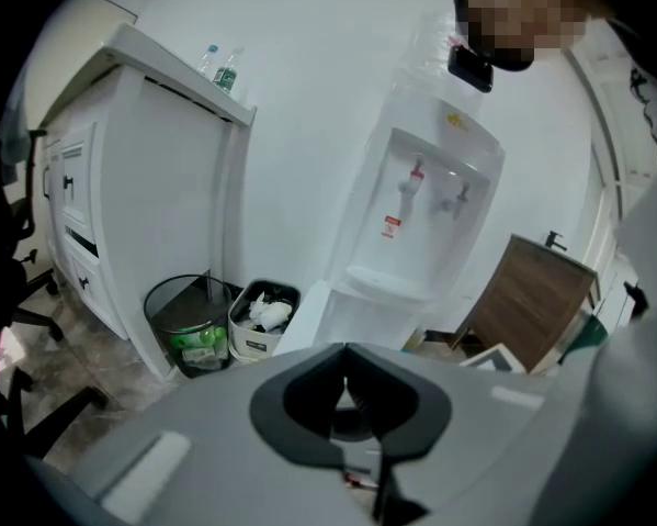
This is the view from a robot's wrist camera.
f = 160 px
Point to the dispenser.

column 425, row 221

